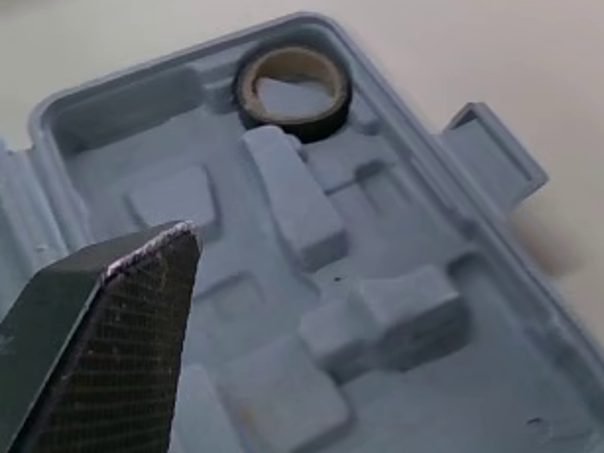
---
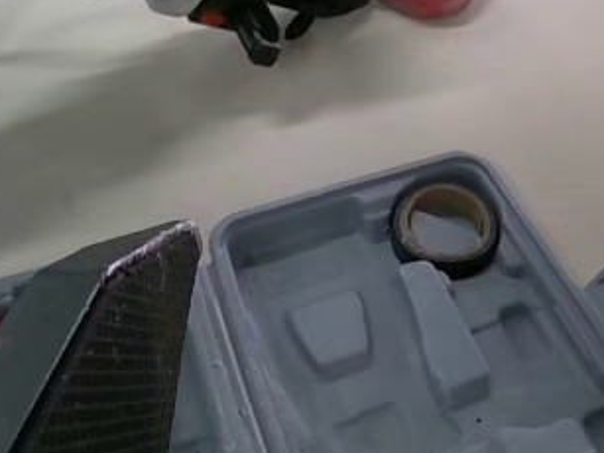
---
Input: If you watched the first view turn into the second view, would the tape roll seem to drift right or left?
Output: right
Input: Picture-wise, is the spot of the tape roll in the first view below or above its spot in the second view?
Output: above
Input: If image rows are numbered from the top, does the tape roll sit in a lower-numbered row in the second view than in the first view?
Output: no
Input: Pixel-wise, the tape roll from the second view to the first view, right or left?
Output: left
